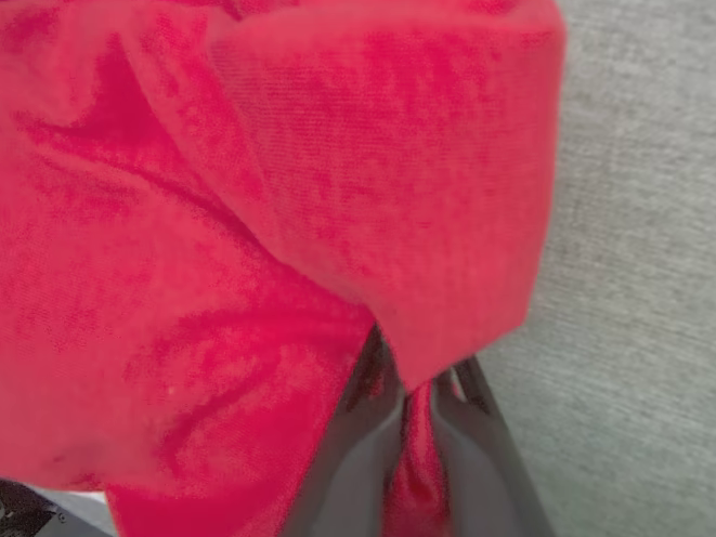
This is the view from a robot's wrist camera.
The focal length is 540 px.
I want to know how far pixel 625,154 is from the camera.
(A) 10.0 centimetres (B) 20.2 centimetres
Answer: A
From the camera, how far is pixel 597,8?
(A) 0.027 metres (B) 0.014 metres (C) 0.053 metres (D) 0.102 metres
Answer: D
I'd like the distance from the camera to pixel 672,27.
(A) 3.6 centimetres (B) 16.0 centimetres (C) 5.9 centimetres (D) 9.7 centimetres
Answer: D
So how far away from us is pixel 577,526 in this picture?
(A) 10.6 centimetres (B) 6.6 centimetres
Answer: A
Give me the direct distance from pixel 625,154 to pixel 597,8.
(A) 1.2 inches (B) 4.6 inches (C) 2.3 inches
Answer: A
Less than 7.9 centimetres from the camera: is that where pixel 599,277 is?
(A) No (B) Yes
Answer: A
